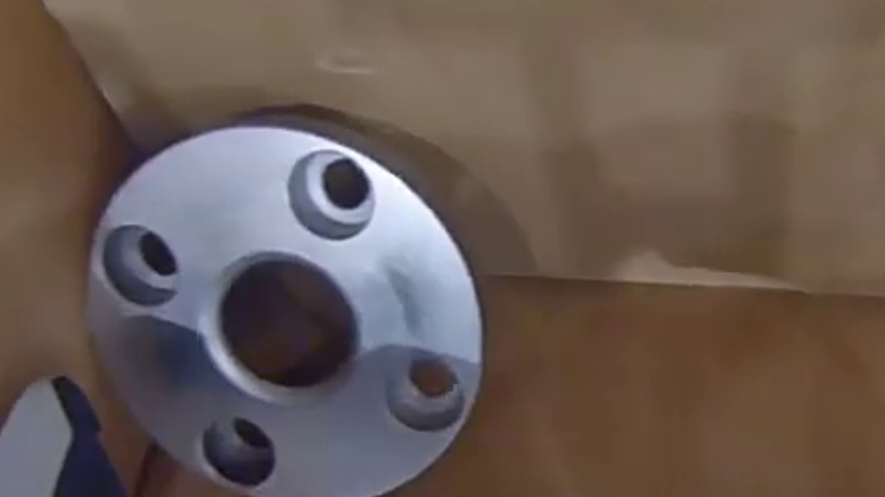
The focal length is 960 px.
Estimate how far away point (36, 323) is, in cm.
13.0
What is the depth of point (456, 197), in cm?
15.1
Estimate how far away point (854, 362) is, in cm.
16.4
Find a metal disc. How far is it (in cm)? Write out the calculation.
Pixel: (281, 299)
Edges: (139, 168), (433, 462)
Apparent size = √((433 - 139)² + (462 - 168)²) = 416 px
True size ≈ 5.9 cm
Depth = focal length × true size / apparent size = 960 × 5.9 / 416 = 13.6 cm
